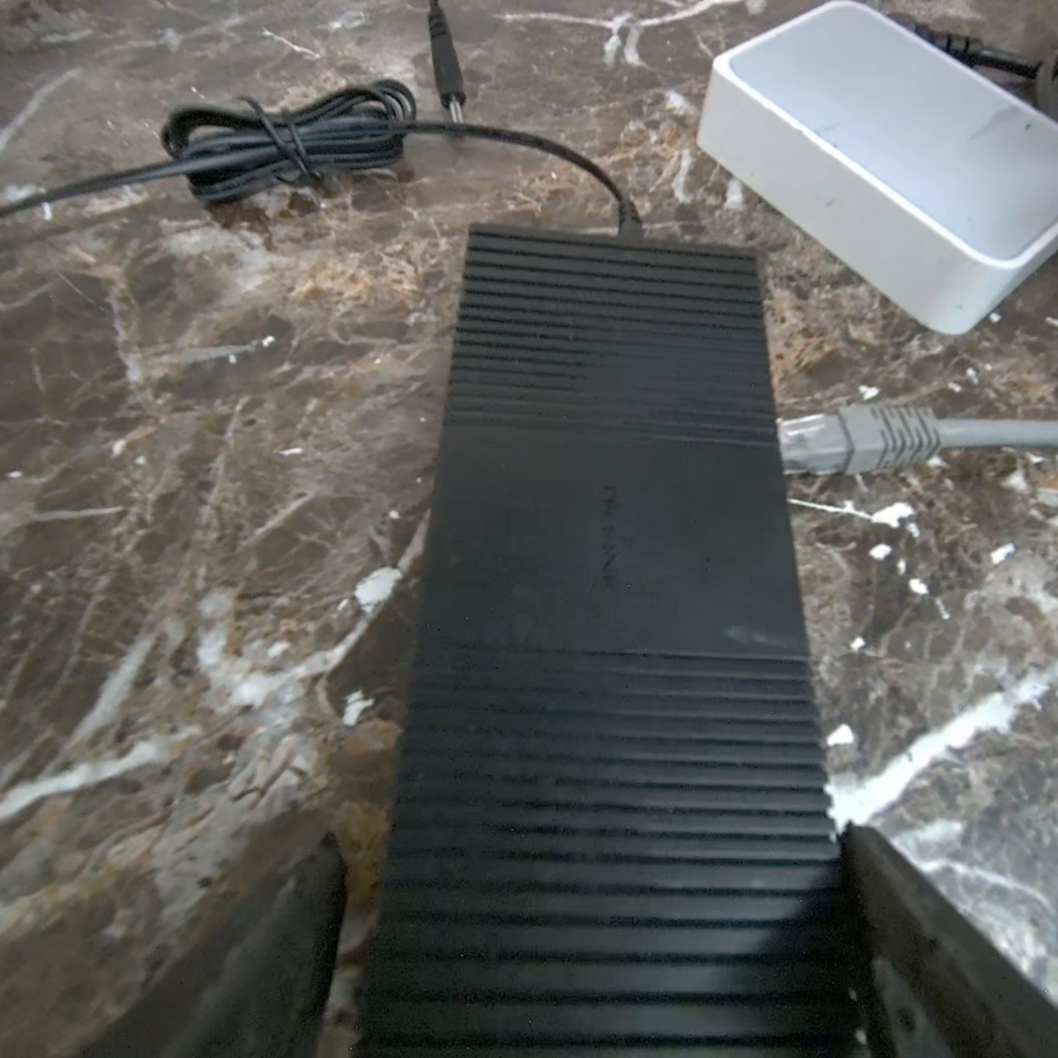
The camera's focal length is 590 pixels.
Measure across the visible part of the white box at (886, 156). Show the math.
Real size ~ 7.2 cm
Edges: (821, 241), (960, 63)
Size in the image = sqrt((960 - 821)**2 + (241 - 63)**2) = 226 px
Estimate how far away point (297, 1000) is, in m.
0.08
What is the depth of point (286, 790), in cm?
10.7
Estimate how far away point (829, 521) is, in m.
0.14
